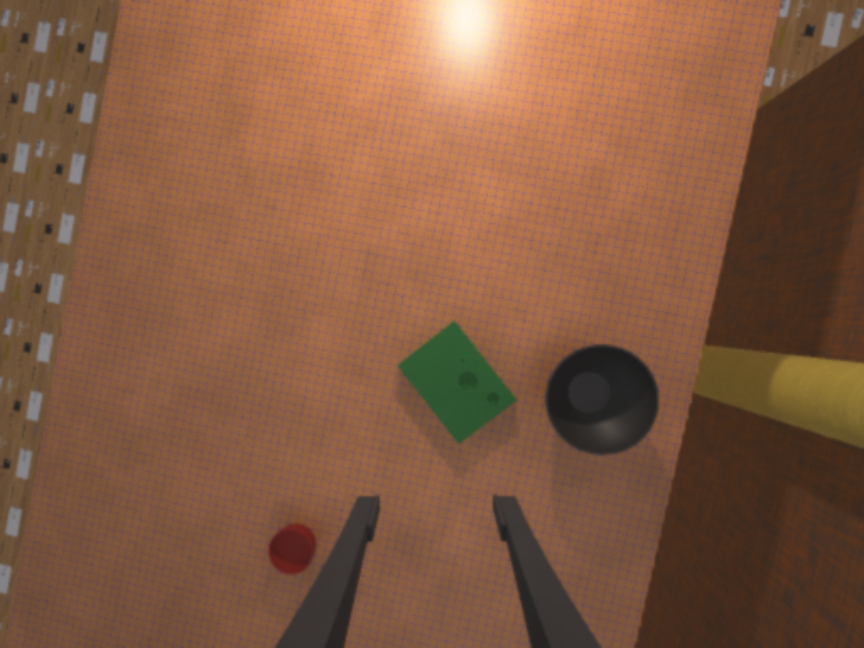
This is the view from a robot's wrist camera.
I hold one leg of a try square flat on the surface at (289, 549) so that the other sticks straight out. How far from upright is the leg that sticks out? approx. 1 deg
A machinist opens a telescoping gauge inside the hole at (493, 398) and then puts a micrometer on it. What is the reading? approx. 1.3 centimetres
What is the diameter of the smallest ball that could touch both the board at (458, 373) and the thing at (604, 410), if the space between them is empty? approx. 3.2 centimetres
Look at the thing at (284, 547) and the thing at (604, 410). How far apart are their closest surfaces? approx. 28.5 centimetres
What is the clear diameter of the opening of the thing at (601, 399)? approx. 10.2 centimetres
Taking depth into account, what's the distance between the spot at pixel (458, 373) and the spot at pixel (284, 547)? approx. 27.6 centimetres
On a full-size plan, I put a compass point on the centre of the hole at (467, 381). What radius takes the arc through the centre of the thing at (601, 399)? approx. 12.8 centimetres
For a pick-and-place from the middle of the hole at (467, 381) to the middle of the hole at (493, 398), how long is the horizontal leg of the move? approx. 3.2 centimetres
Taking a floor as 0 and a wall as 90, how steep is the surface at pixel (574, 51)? approx. 0 deg
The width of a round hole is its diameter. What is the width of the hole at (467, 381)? approx. 1.9 centimetres
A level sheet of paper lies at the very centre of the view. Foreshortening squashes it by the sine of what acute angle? approx. 86 deg
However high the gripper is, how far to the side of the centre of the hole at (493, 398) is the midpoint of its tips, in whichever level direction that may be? approx. 4.4 centimetres
